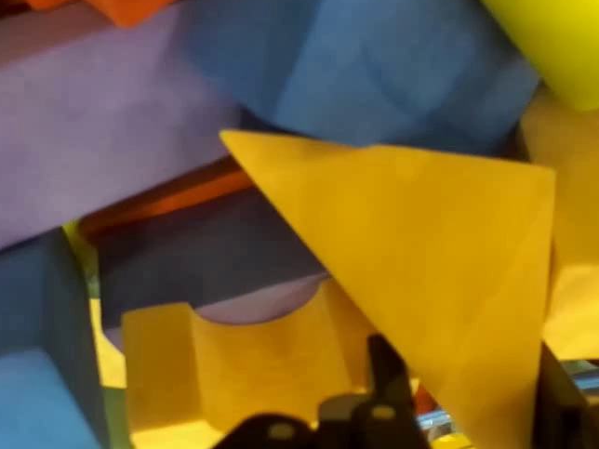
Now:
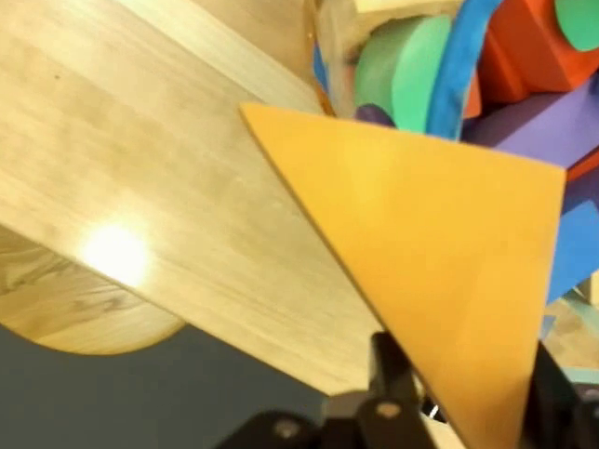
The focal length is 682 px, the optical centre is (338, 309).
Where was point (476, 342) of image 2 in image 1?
moved
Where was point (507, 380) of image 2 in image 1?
moved
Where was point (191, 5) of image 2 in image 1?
out of view
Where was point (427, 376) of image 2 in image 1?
moved
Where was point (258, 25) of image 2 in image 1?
out of view
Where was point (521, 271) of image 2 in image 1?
moved
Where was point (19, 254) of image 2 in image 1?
out of view
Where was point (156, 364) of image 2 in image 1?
out of view
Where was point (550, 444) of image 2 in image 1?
on the gripper
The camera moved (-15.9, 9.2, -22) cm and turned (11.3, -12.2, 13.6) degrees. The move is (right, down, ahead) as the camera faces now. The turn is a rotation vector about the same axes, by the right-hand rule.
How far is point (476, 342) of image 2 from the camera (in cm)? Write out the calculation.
Match in image 1: it moved, so can't triangulate
Depth by eye ≈ 13.4 cm
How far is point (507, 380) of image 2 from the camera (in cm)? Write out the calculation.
Match in image 1: it moved, so can't triangulate
Depth by eye ≈ 13.7 cm
